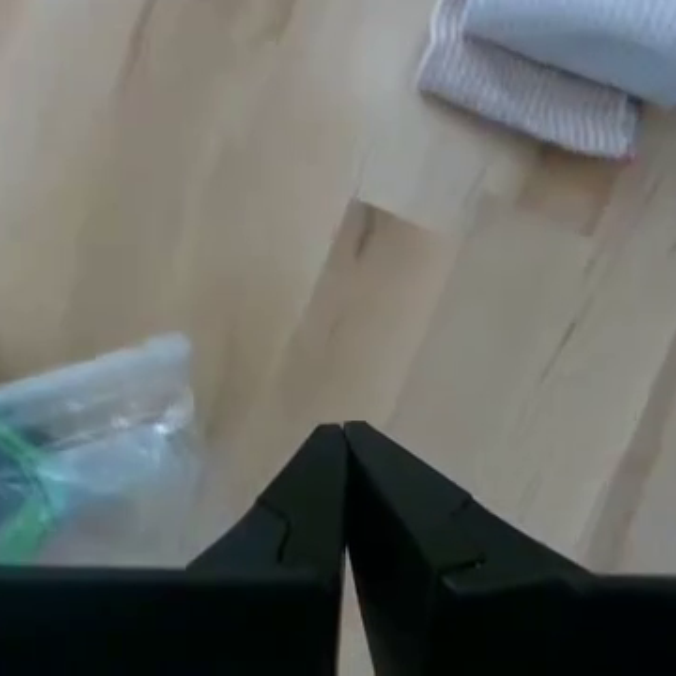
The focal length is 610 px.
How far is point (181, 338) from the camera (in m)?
0.217
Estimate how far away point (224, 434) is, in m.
0.220
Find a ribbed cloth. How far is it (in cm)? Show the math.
Pixel: (545, 102)
Endpoints: (431, 41), (638, 125)
Span in pixels = sqrt((638 - 431)^2 + (125 - 41)^2) = 223 px
Physical span ≈ 8.3 cm
Distance = focal length * physical span / span in pixels = 610 * 8.3 / 223 = 22.7 cm
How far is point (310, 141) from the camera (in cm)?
21.6
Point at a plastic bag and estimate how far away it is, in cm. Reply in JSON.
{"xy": [40, 472], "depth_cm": 20.3}
